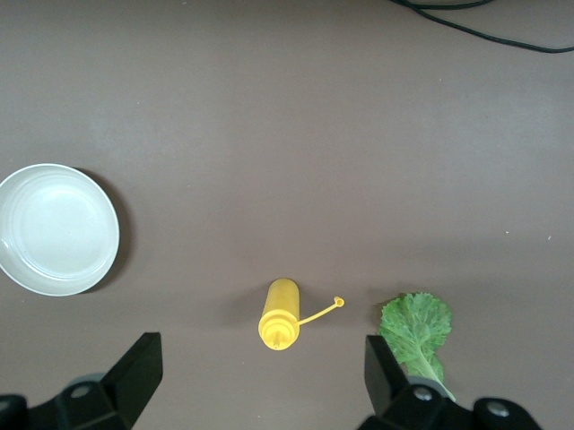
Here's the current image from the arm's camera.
Query: Compute the depth of the surface at (84,263) in camera coordinates. Give it in m. Just the number.
Result: 0.533
Query: Length of the straight line joining the surface at (505,75) and the surface at (315,324)? Give it in m. Just the number.
Result: 0.464
Query: Please tell me the depth of the surface at (505,75) as seen from the camera. Give it in m. Just the number.
Result: 0.495
Query: Is the surface at (67,358) more than 0.3 meters from where the picture was taken?
Result: Yes
Query: What distance is the surface at (60,383) from the camera at? Give it in m. Just the number.
Result: 0.563
